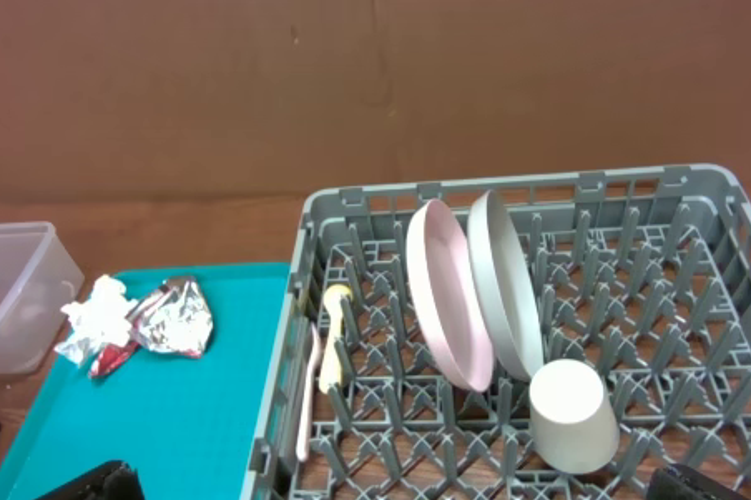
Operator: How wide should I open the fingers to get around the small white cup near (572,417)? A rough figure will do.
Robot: 7 centimeters
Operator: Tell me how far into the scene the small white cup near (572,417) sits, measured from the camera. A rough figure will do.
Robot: 41 centimeters
